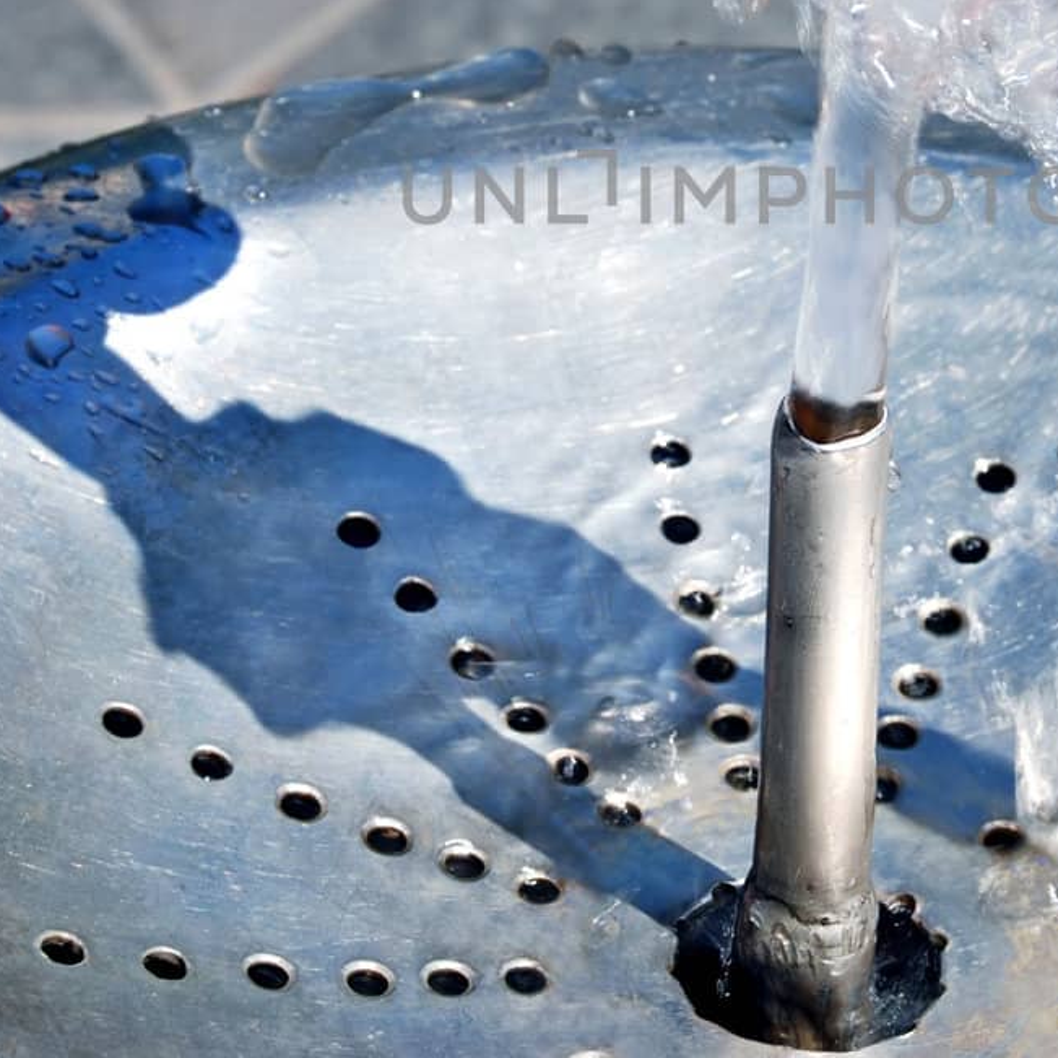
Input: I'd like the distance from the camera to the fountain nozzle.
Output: I'd say 58.1 centimeters.
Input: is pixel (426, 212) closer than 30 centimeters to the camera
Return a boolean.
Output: false
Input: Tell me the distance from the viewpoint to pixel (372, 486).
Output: Depth: 63.4 centimeters.
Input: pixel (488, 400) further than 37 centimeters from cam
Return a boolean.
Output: true
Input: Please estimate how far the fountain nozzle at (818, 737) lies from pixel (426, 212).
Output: I'd say 11.0 centimeters.
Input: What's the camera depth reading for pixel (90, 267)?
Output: Looks like 63.4 centimeters.
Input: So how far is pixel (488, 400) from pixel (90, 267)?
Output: 6.1 centimeters or so.
